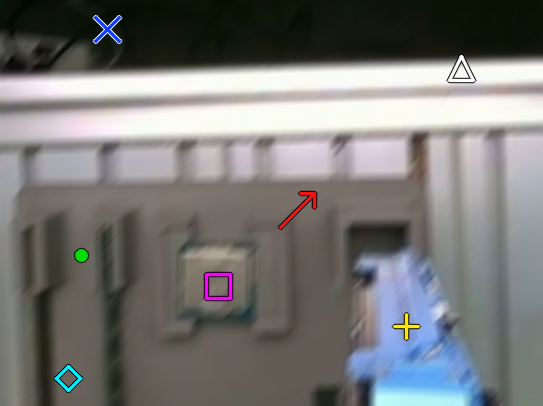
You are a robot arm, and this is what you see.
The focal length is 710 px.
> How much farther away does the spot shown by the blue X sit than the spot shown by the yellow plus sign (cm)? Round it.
around 105 cm
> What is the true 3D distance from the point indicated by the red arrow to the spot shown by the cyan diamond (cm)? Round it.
around 16 cm
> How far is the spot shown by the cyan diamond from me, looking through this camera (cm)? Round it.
around 38 cm
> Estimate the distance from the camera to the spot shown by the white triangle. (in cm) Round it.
around 35 cm
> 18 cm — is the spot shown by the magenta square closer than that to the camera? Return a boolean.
false
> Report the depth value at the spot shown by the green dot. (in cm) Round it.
around 37 cm
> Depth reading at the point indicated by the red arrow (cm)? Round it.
around 36 cm
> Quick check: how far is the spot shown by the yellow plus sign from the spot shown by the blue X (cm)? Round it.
around 114 cm
